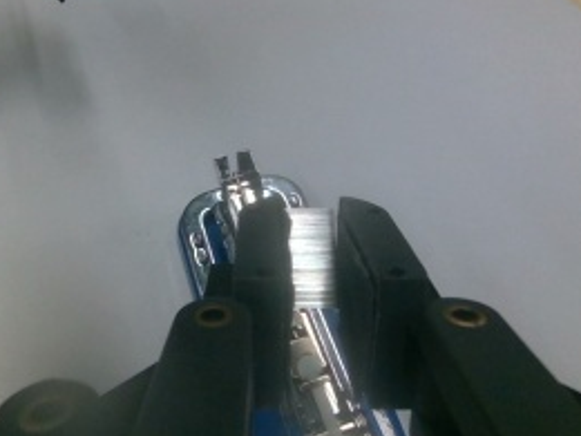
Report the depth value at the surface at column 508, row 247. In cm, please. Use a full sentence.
Seen from the camera, the surface at column 508, row 247 lies at a depth of 21.3 cm.
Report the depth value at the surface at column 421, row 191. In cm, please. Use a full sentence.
Seen from the camera, the surface at column 421, row 191 lies at a depth of 22.9 cm.
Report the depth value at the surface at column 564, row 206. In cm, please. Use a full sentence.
Seen from the camera, the surface at column 564, row 206 lies at a depth of 22.4 cm.
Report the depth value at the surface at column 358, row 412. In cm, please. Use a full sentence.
Seen from the camera, the surface at column 358, row 412 lies at a depth of 14.6 cm.
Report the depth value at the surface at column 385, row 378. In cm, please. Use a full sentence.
Seen from the camera, the surface at column 385, row 378 lies at a depth of 7.8 cm.
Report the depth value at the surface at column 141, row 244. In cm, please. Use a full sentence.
Seen from the camera, the surface at column 141, row 244 lies at a depth of 21.3 cm.
